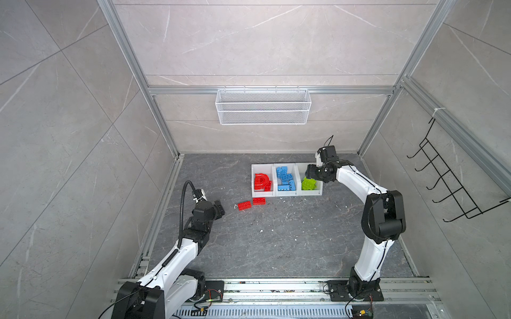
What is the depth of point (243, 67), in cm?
86.7
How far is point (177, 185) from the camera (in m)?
1.08
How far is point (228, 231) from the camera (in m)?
0.91
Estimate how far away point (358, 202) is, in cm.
101.1
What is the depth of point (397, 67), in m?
0.87
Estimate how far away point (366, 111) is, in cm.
104.8
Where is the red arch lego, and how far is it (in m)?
(262, 181), 1.035 m
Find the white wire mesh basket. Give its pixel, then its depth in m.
(248, 104), 0.925 m
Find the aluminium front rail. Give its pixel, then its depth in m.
(242, 298), 0.743 m
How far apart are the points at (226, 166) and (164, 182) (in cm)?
38.3
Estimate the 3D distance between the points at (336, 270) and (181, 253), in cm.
62.9
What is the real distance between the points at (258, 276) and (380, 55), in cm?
107.0
